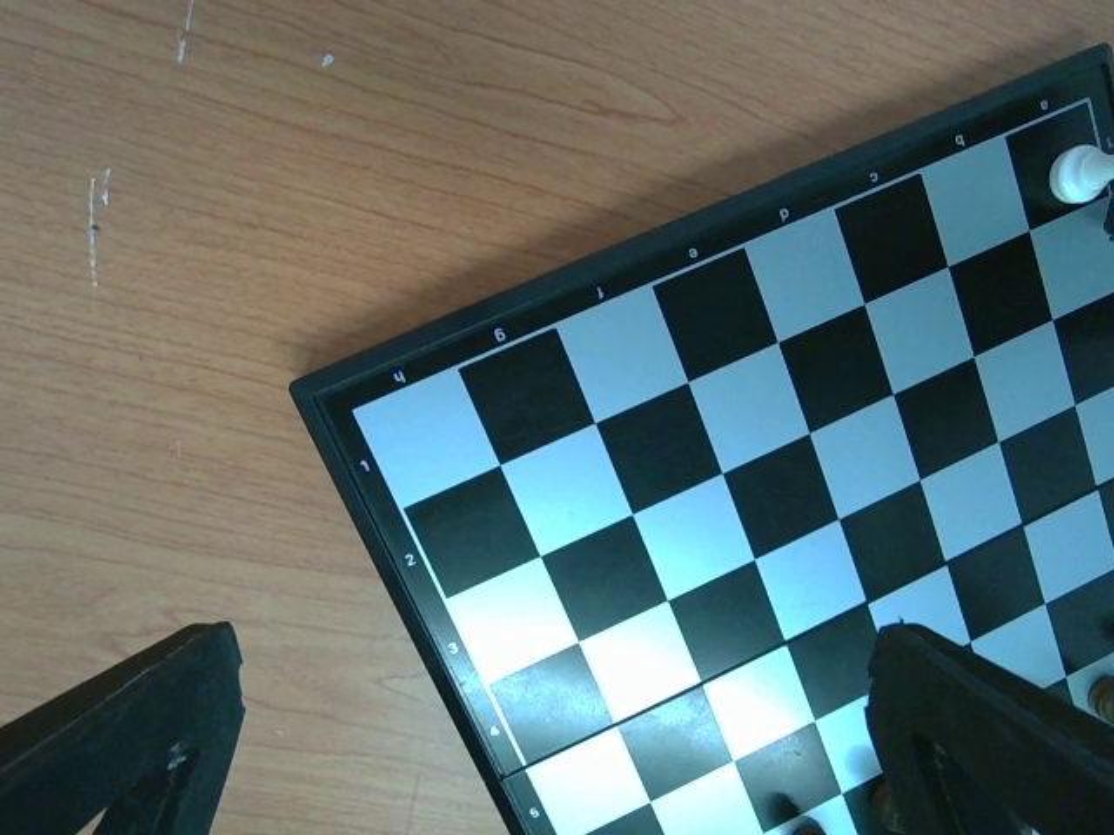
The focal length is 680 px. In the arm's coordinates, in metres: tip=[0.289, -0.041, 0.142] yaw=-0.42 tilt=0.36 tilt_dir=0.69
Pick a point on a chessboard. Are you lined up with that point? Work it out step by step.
Chessboard: at (651, 486)
Where the gripper would land: (494, 493)
Error right in the image ≈ 0.048 m
Error up in the image ≈ 0.000 m
Image right, in the arm's axes = (cos(yaw), sin(yaw)) = (cos(-0.42), sin(-0.42)) = (0.913, -0.408)
Image up, in the arm's axes = (-sin(yaw), cos(yaw)) = (0.408, 0.913)
Move = error right × image right + error up × image up = 0.048 × (0.913, -0.408) + 0.000 × (0.408, 0.913) = (0.044, -0.020) m
New position = tip + move = (0.289, -0.041) + (0.044, -0.020) = (0.333, -0.061) m
Length of the move = √(0.044² + (-0.020)²) = 0.048 m
Lined up (within 0.02 m)? 0.048 ≥ 0.02, so no
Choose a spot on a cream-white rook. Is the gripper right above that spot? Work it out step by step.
Cream-white rook: at (1085, 169)
Where the gripper would land: (494, 493)
Error right in the image ≈ 0.184 m
Error up in the image ≈ 0.099 m
Image right, in the arm's axes = (cos(yaw), sin(yaw)) = (cos(-0.42), sin(-0.42)) = (0.913, -0.408)
Image up, in the arm's axes = (-sin(yaw), cos(yaw)) = (0.408, 0.913)
Move = error right × image right + error up × image up = 0.184 × (0.913, -0.408) + 0.099 × (0.408, 0.913) = (0.208, 0.015) m
New position = tip + move = (0.289, -0.041) + (0.208, 0.015) = (0.497, -0.026) m
Length of the move = √(0.208² + 0.015²) = 0.209 m
Lined up (within 0.02 m)? 0.209 ≥ 0.02, so no
